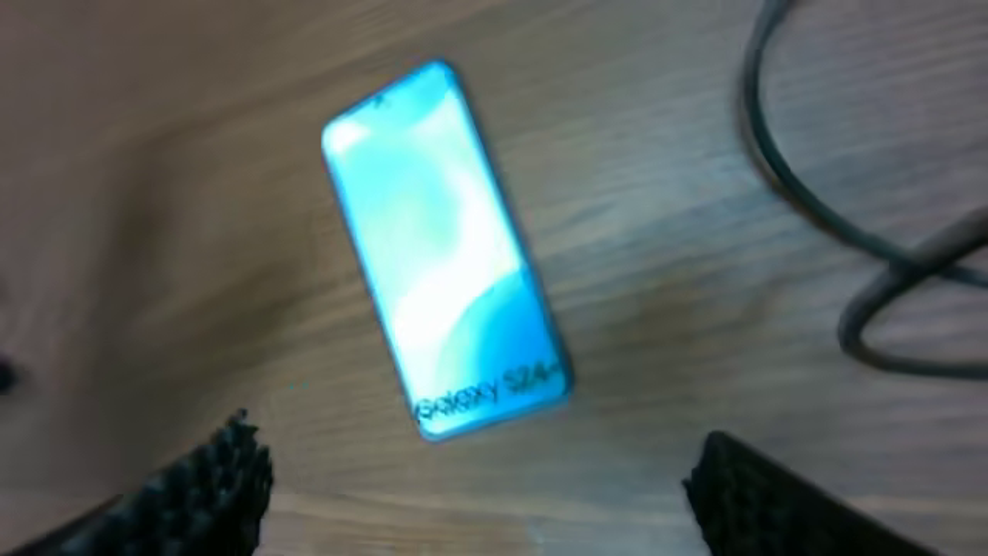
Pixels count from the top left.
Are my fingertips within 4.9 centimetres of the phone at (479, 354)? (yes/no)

No.

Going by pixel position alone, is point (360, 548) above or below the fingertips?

Below.

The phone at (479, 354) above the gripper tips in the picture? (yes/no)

Yes.

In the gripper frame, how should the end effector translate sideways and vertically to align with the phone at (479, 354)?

0.5 centimetres to the left and 4.9 centimetres down.

